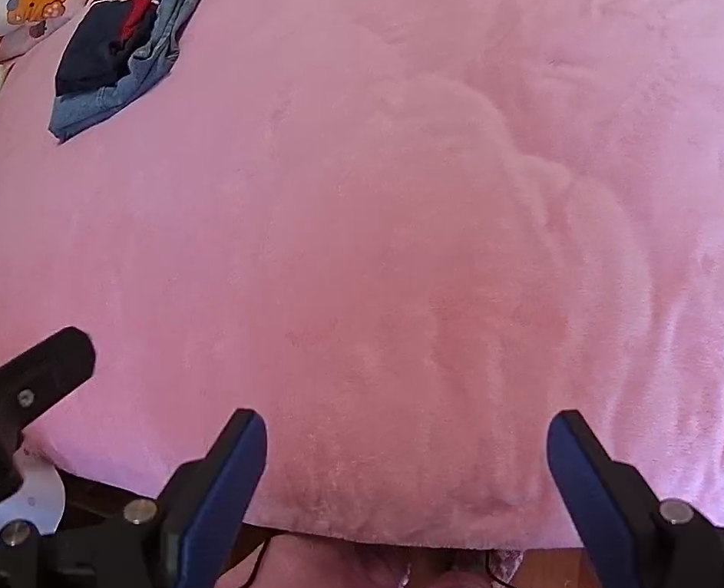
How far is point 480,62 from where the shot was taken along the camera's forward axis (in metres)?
0.419

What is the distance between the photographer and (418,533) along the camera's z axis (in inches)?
13.06

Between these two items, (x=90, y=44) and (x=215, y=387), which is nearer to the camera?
(x=215, y=387)

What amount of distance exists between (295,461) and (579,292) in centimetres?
25.3

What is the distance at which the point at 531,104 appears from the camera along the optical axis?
15.11 inches

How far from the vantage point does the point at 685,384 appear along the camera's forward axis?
0.270 m

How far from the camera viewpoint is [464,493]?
31.0 centimetres

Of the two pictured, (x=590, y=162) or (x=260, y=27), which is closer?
(x=590, y=162)

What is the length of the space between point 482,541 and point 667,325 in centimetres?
21.6

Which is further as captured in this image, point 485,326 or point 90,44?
point 90,44

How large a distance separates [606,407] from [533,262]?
12.1cm

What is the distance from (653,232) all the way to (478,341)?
163mm

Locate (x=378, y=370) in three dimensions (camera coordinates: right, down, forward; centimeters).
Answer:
(1.2, 5.7, 34.8)

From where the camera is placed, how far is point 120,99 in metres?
0.608

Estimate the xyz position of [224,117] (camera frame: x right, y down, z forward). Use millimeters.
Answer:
(-169, -210, 521)

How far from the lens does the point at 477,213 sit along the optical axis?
0.364 meters

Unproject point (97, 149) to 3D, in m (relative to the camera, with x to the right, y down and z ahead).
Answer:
(-0.412, -0.219, 0.618)

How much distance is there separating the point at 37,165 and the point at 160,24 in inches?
13.61

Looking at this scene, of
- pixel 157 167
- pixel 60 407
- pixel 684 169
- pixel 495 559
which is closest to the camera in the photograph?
pixel 684 169

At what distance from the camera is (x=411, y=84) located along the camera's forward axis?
1.430 feet

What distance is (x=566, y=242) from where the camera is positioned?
1.084ft

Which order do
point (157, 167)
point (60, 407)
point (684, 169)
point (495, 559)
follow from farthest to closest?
point (495, 559)
point (157, 167)
point (60, 407)
point (684, 169)

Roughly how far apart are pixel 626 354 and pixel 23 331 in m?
0.720
